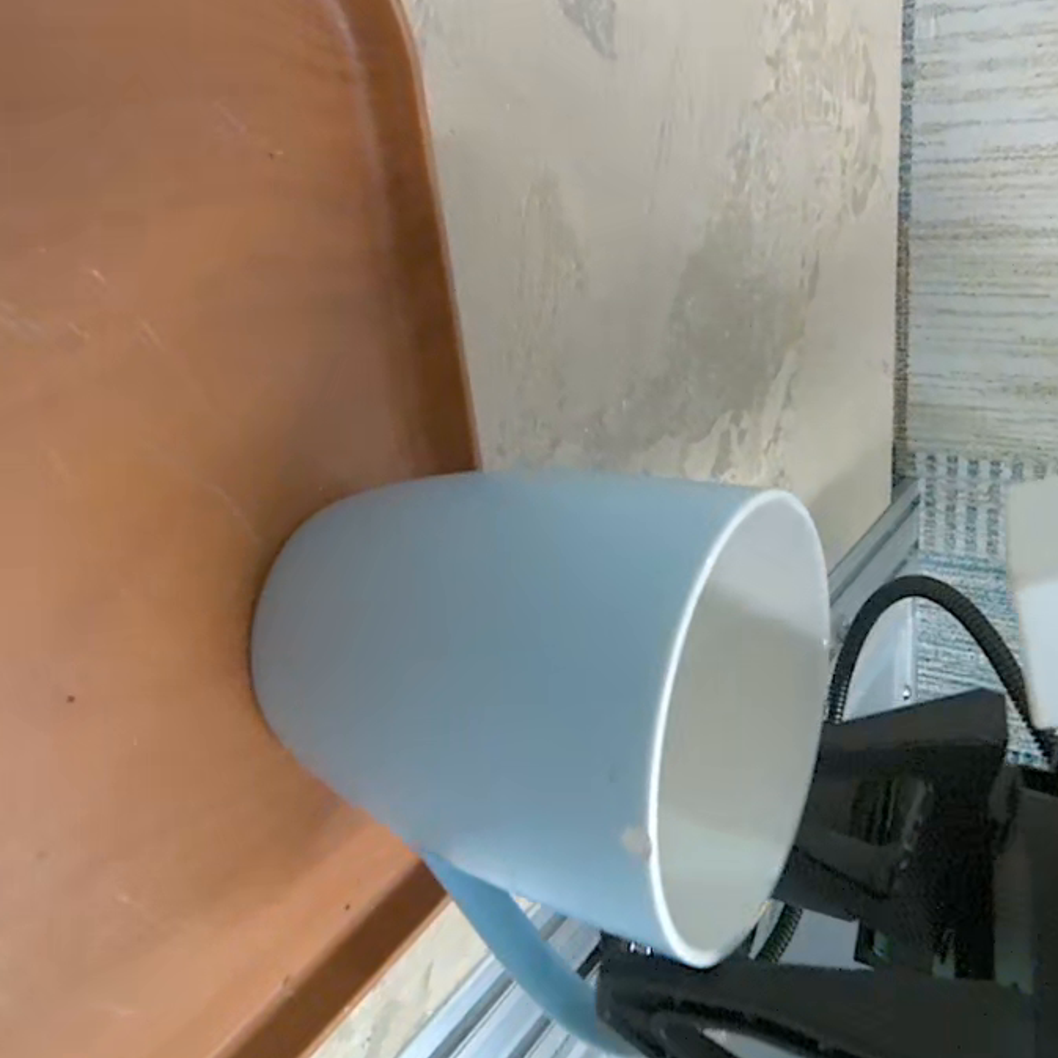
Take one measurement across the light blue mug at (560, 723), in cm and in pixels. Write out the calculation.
Physical size ≈ 11.8 cm
Edge pixels: (269, 723), (819, 723)
Apparent size = 819 - 269 = 550 px
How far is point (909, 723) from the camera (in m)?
0.240
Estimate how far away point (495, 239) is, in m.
0.285
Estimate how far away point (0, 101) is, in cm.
16.8
